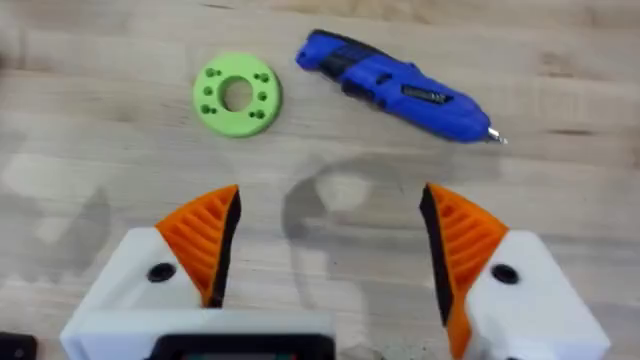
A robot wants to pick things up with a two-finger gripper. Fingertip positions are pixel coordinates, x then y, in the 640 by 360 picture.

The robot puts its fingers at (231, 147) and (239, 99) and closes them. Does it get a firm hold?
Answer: Yes

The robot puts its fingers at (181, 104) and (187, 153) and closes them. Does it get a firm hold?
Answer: No

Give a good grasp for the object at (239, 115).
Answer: [[207, 136], [238, 99]]

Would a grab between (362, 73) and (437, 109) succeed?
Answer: No

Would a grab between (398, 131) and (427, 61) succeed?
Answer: Yes

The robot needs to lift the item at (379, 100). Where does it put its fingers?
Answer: [[377, 121], [407, 54]]

